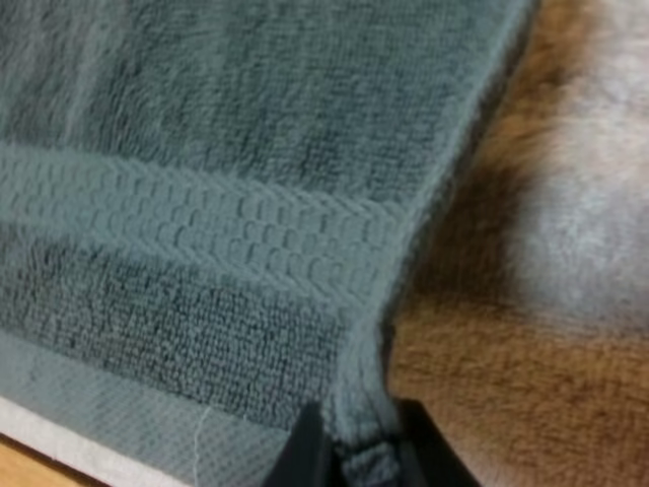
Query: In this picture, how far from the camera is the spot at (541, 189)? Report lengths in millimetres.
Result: 147
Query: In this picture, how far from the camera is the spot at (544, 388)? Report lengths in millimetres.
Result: 155
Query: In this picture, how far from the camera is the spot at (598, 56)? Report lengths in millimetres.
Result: 140
